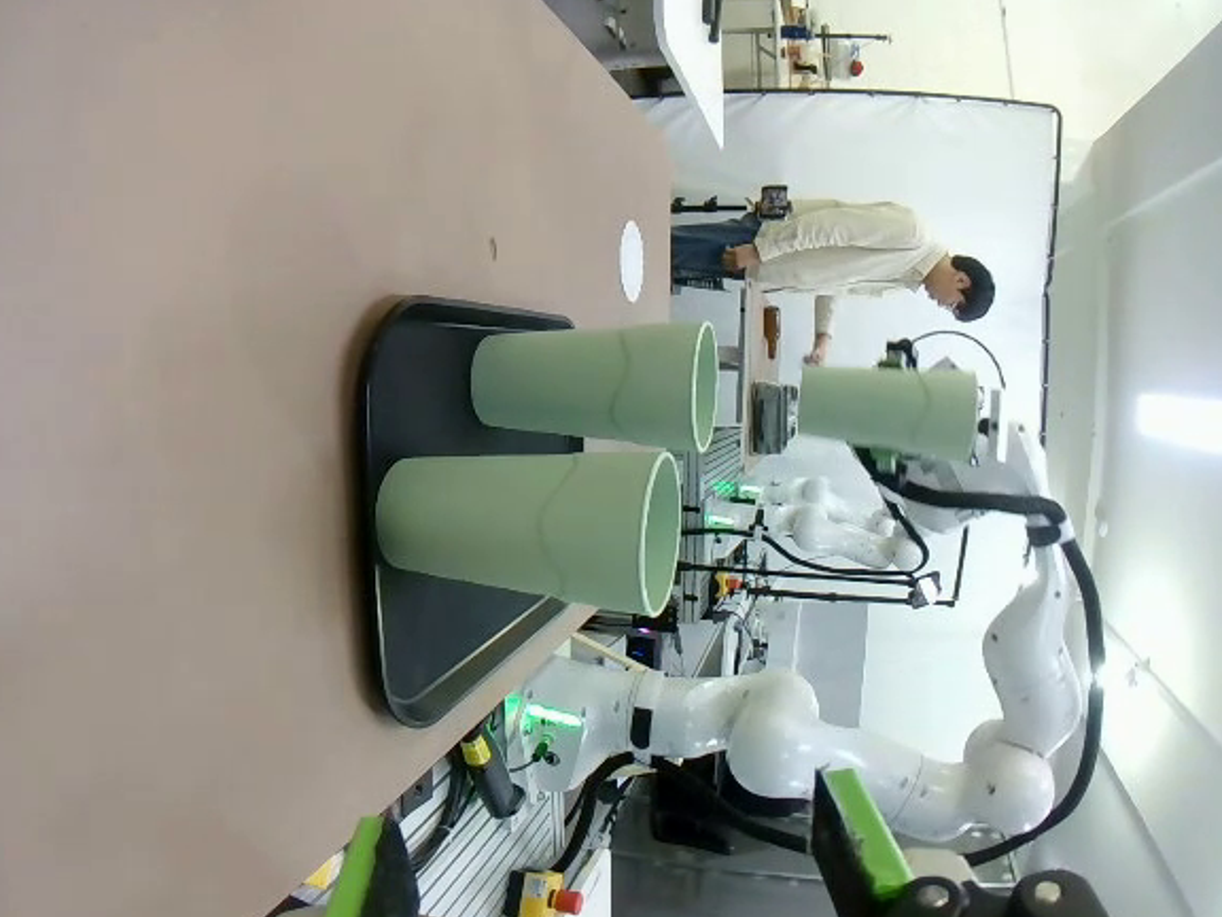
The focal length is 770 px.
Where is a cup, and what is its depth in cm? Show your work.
Location: (639, 385)
Edges: (594, 330), (594, 436)
Size in the image = 436 - 330 = 106 px
Actual size ≈ 6.6 cm
Distance from the camera = focal length × actual size / size in the image = 770 × 6.6 / 106 = 47.9 cm
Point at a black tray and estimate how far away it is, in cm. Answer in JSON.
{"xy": [442, 631], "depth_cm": 50.1}
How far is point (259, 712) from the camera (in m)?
0.32
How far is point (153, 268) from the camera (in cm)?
23.3
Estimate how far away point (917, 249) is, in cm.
211.7
